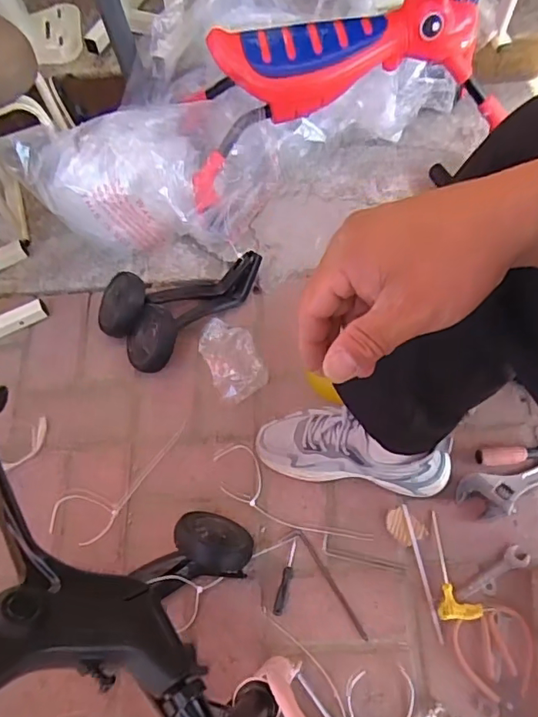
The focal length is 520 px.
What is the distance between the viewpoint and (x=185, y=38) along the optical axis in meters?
0.998

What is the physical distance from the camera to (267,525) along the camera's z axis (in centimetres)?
73.0

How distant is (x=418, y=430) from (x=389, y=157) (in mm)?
660

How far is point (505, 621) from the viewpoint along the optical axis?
25.09 inches

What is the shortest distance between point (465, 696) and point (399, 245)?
1.992ft

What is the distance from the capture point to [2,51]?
829 millimetres

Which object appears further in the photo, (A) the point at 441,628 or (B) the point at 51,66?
(B) the point at 51,66

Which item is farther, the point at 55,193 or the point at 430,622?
the point at 55,193

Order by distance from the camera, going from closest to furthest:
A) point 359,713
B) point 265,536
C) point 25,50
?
point 359,713 < point 265,536 < point 25,50

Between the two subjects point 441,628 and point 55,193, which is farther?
point 55,193

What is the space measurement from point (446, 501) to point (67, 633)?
0.683 metres

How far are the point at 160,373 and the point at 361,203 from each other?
515mm

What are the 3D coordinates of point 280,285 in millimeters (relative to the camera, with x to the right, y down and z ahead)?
(20, -121, 939)

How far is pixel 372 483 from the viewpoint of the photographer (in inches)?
29.41

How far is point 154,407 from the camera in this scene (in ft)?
2.768

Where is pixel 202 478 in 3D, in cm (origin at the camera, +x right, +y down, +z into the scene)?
(-10.1, 18.4, 76.7)

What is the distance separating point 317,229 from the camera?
1.038 metres

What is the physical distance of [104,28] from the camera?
1.003 metres

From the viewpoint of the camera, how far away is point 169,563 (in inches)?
26.89

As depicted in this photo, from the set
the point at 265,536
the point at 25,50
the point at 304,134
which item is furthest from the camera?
the point at 304,134

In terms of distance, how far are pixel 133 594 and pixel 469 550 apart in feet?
2.204

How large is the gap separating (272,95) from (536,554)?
78.1cm

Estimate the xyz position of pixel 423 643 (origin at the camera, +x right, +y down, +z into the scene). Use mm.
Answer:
(204, 376, 641)
